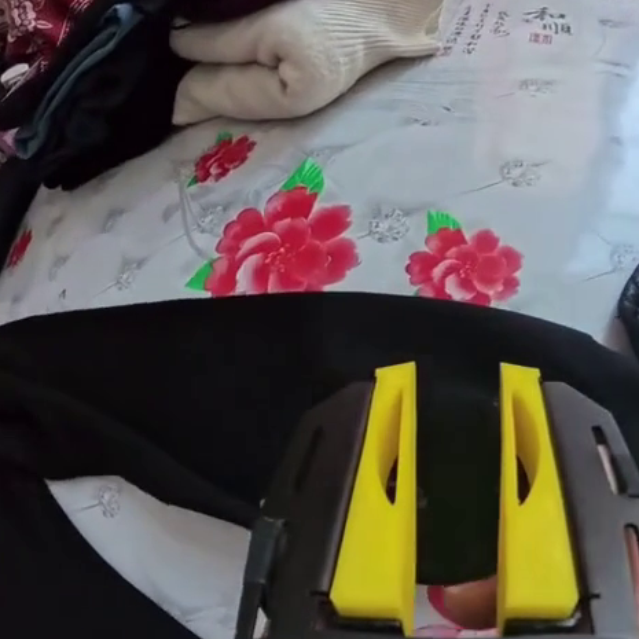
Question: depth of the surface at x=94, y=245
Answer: 44.2 cm

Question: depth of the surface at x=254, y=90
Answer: 36.8 cm

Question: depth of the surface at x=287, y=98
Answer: 34.5 cm

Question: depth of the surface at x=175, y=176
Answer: 42.7 cm

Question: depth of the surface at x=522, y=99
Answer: 29.2 cm

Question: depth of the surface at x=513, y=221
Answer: 24.1 cm

